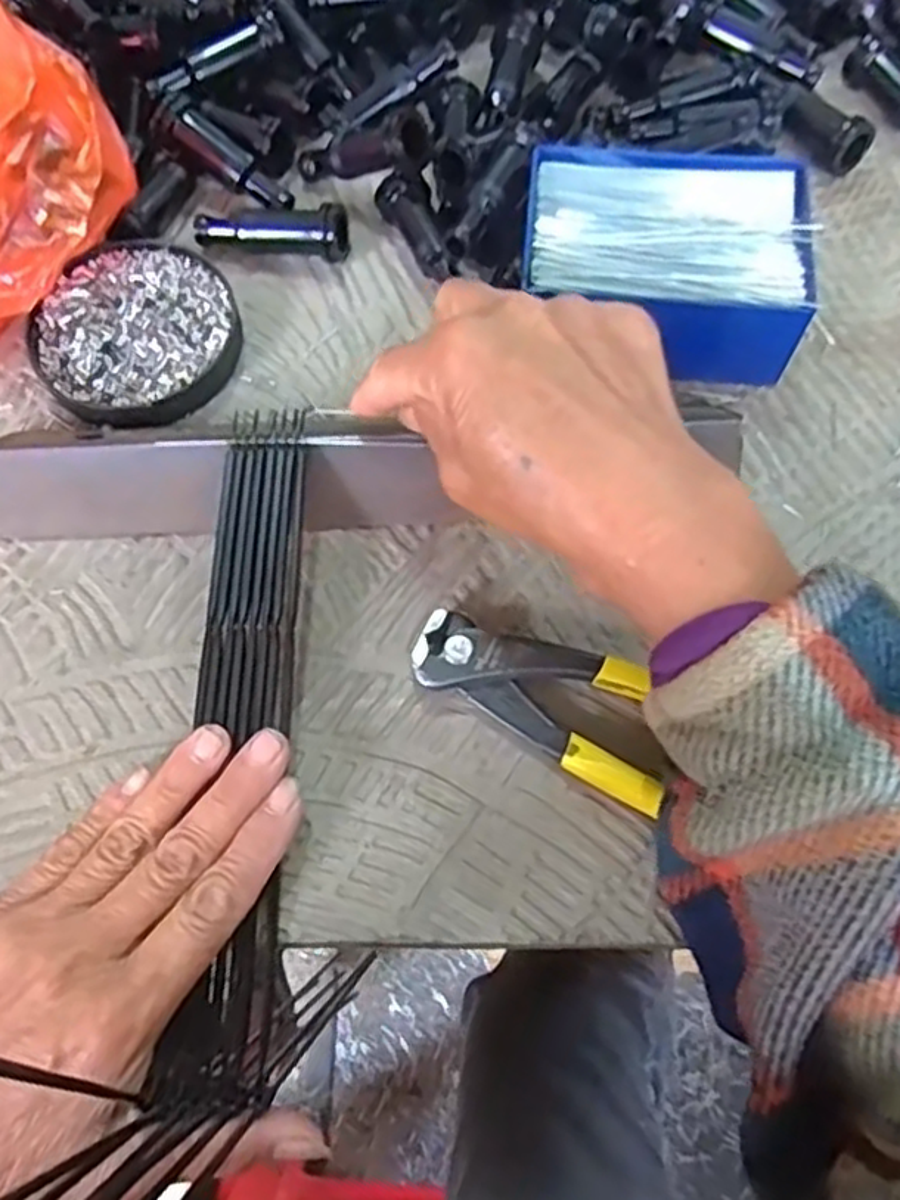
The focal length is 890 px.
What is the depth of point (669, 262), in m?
0.337
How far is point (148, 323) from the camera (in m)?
0.359
